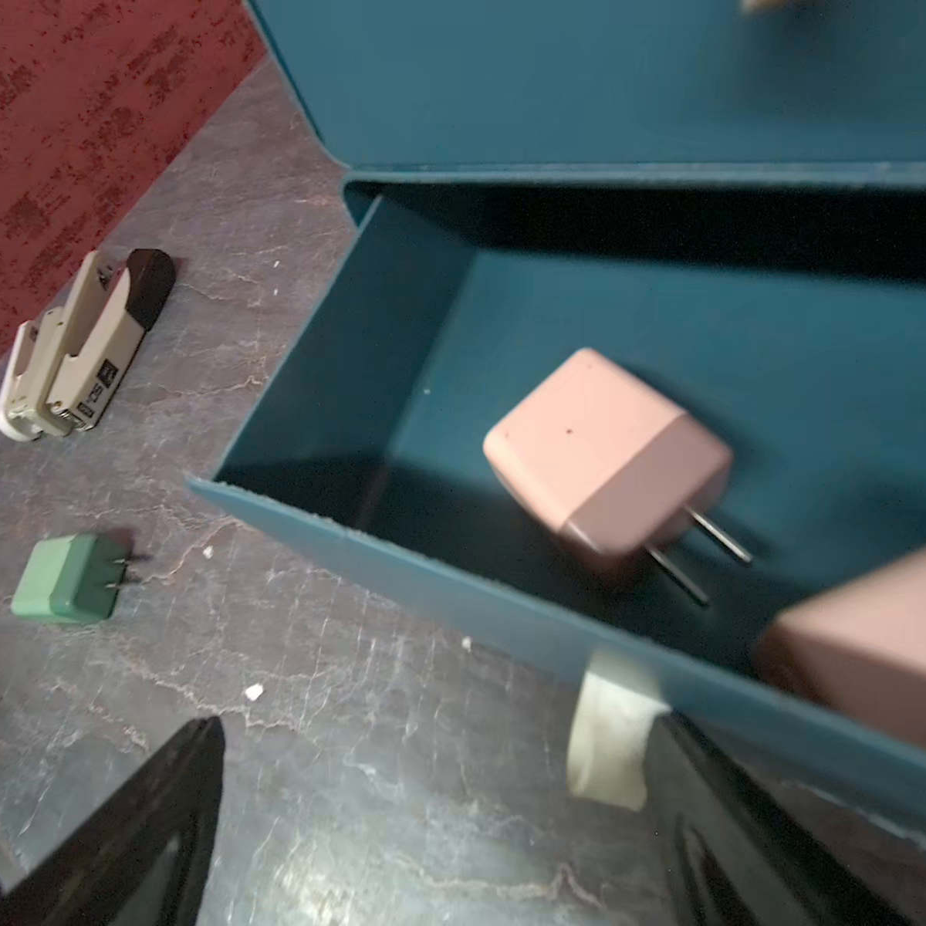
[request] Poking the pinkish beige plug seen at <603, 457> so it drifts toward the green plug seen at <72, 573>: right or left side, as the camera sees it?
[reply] Right.
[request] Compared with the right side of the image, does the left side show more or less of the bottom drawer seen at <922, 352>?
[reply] Less.
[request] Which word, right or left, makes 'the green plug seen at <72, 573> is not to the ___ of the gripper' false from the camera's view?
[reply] Left.
